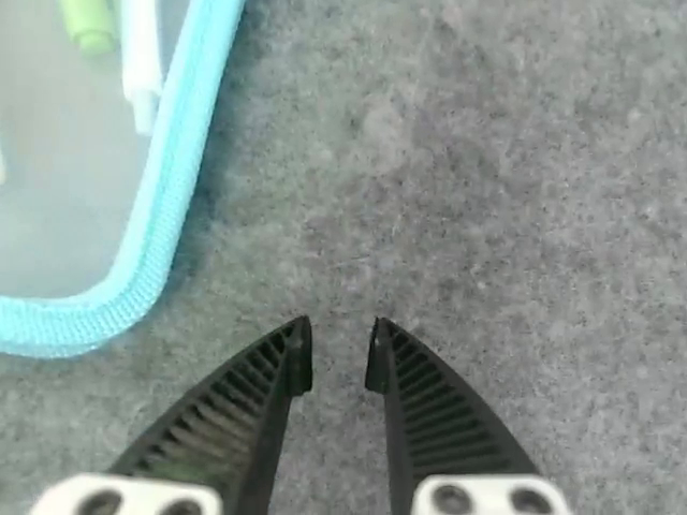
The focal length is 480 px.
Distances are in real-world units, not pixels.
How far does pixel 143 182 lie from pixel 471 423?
9.6cm

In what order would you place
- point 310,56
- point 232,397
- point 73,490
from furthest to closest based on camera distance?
point 310,56 > point 232,397 > point 73,490

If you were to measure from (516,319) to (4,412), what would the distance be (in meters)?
0.146

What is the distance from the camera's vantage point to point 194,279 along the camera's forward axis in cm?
13.7

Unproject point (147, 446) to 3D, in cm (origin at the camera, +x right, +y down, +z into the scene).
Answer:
(-3.6, 3.3, 8.5)

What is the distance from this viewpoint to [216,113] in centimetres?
14.4

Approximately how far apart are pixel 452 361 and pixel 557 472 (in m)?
0.048

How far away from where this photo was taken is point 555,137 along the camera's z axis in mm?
164

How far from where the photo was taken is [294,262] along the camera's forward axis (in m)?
0.143

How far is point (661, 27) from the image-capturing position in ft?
0.583

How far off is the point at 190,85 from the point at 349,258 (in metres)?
0.065

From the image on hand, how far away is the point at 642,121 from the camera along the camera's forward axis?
0.562 feet

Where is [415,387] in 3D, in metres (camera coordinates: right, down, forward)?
(0.013, 0.028, 0.103)

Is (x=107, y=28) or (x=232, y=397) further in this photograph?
(x=107, y=28)

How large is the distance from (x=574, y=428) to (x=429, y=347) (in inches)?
2.12

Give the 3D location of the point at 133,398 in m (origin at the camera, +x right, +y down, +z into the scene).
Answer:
(-0.059, 0.038, 0.130)

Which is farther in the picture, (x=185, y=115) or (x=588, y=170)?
(x=588, y=170)

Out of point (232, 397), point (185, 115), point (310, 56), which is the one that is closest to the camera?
point (232, 397)

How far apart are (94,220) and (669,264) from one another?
0.599 feet

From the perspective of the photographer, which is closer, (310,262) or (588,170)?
(310,262)

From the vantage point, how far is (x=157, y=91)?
141mm

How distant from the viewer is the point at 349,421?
14.0 cm

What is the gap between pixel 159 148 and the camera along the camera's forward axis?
0.409 ft
